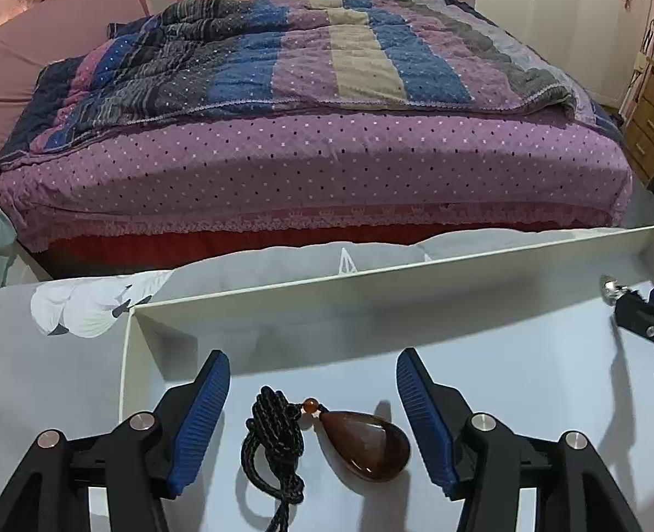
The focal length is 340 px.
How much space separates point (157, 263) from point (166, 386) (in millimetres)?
938

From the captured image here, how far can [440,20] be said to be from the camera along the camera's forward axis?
43.60 inches

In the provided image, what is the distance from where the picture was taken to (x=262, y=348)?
0.14 metres

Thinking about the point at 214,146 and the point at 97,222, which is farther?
the point at 97,222

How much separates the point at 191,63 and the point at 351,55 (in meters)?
0.51

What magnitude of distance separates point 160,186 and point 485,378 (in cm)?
81.5

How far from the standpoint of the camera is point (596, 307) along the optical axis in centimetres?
15.2

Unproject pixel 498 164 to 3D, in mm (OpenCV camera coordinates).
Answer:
(420, -248, 729)

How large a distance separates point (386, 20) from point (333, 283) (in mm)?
1380

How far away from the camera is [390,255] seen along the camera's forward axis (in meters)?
0.17

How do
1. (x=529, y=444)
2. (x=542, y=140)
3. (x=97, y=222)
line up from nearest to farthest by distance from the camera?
(x=529, y=444), (x=542, y=140), (x=97, y=222)

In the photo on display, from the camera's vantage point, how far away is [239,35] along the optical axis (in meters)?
1.03

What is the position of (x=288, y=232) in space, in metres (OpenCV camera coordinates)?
(-0.100, -0.088, 0.885)

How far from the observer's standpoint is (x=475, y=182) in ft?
2.53

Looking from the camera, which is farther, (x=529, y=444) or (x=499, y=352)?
(x=499, y=352)

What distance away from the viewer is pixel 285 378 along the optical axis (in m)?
0.14

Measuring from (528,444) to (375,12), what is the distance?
1582 millimetres

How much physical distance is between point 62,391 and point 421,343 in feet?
0.60

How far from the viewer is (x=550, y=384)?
0.13m

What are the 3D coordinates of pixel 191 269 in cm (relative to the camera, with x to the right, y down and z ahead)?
(-7.4, 0.2, 17.6)

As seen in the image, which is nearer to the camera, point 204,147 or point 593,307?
point 593,307

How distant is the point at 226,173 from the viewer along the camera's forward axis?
735 mm

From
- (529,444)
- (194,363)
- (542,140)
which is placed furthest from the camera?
(542,140)
